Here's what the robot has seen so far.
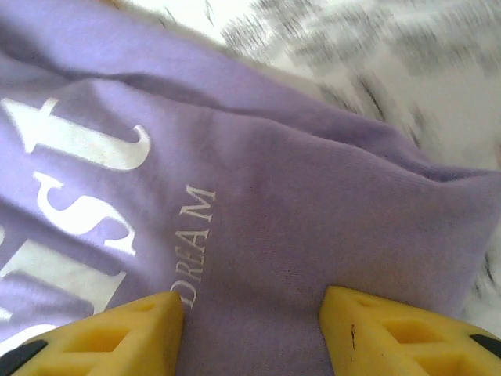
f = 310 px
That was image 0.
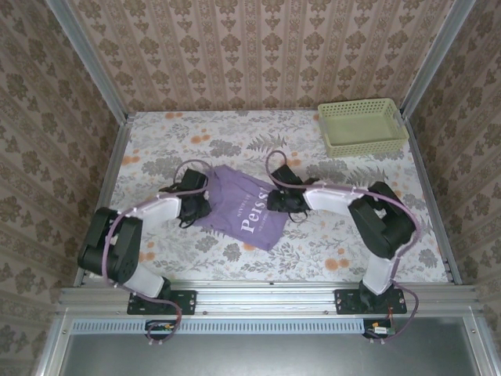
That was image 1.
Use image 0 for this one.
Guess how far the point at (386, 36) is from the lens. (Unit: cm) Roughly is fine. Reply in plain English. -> The estimated depth of the point at (386, 36) from the camera is 8 cm.
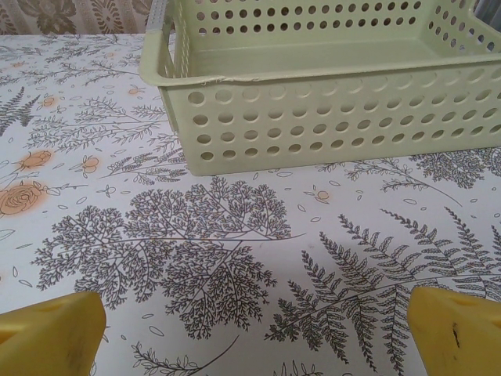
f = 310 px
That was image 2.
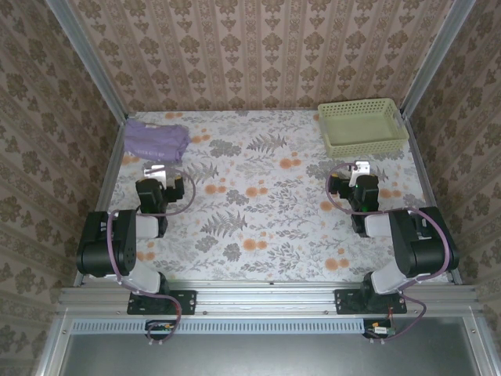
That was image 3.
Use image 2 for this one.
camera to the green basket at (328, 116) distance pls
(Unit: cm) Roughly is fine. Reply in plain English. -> The distance between the lens and the green basket at (328, 116) is 19 cm.
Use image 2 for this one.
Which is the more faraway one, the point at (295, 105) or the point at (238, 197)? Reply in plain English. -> Of the point at (295, 105) and the point at (238, 197), the more distant from the viewpoint is the point at (238, 197).
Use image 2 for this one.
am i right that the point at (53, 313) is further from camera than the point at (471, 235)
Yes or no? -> no
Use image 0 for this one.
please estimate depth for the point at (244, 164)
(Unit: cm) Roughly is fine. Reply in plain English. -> The depth of the point at (244, 164) is 10 cm.
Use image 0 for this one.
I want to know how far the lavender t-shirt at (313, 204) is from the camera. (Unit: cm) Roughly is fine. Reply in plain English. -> The camera is separated from the lavender t-shirt at (313, 204) by 10 cm.
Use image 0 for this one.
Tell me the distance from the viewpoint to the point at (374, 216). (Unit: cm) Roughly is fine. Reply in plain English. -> The range from the camera to the point at (374, 216) is 9 cm.
